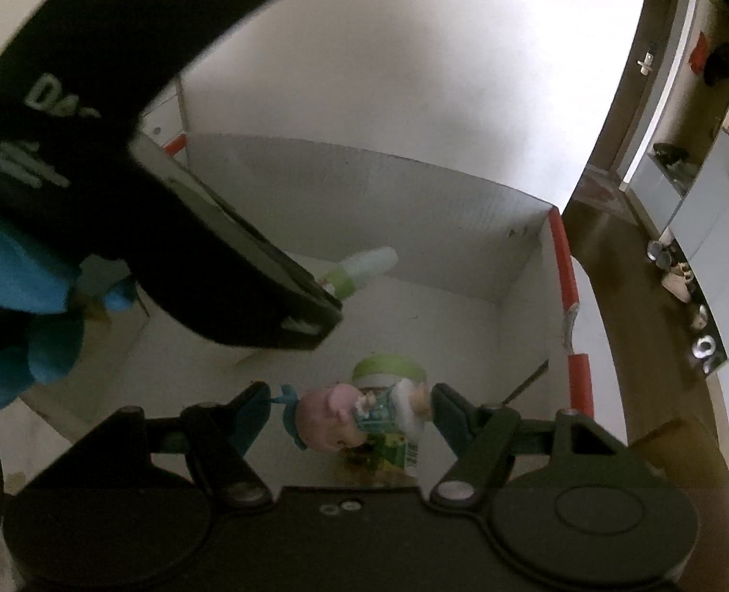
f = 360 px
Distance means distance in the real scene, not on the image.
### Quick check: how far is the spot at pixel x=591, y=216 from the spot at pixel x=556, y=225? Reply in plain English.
The Euclidean distance from the spot at pixel x=591, y=216 to the spot at pixel x=556, y=225 measures 2034 millimetres.

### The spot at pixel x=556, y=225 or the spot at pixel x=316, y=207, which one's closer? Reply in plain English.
Between the spot at pixel x=316, y=207 and the spot at pixel x=556, y=225, the lens is nearest to the spot at pixel x=556, y=225.

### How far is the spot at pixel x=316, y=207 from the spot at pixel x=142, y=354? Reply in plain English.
The actual distance between the spot at pixel x=316, y=207 and the spot at pixel x=142, y=354 is close to 176 millimetres.

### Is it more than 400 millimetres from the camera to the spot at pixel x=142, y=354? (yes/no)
No.

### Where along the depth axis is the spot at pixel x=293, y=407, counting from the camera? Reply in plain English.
Relative to the camera, the spot at pixel x=293, y=407 sits at a depth of 146 millimetres.

